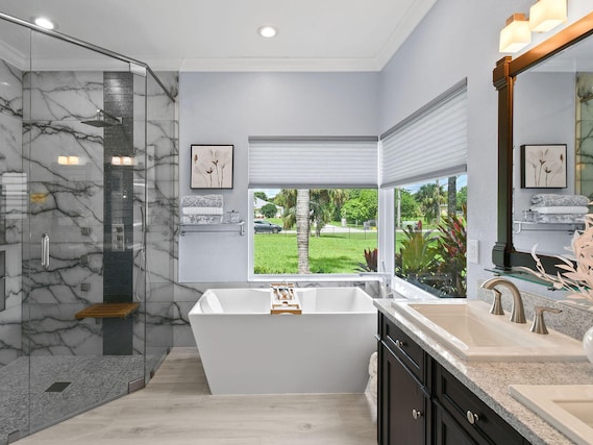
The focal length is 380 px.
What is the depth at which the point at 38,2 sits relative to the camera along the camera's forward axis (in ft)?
8.56

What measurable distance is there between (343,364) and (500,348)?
167cm

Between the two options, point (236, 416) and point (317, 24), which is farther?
point (317, 24)

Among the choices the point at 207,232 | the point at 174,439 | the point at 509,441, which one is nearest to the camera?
the point at 509,441

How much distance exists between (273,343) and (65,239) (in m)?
1.58

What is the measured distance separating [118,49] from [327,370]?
10.8ft

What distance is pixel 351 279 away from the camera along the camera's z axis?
3.80 metres

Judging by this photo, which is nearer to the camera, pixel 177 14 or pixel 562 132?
pixel 562 132

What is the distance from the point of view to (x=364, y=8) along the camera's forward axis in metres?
2.78

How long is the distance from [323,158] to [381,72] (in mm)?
989

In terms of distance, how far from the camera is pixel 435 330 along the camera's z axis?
4.55 ft

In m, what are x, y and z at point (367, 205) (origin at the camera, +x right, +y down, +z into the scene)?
(0.72, -0.17, 3.91)

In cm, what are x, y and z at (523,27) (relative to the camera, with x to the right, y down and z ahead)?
(98, -84, 167)

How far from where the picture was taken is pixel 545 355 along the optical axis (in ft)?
3.91

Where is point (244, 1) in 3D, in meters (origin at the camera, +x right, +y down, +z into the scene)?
(-0.36, -1.53, 2.64)

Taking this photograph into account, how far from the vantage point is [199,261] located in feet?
12.1

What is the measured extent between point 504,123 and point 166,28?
102 inches

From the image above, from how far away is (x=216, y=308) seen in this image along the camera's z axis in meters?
3.40

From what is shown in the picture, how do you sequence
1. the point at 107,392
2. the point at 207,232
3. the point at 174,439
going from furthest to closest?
the point at 207,232
the point at 107,392
the point at 174,439

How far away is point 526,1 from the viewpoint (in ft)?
5.66

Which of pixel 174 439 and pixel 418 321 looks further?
pixel 174 439

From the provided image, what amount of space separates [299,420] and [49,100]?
2.62 meters

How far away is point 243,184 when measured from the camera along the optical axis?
372cm
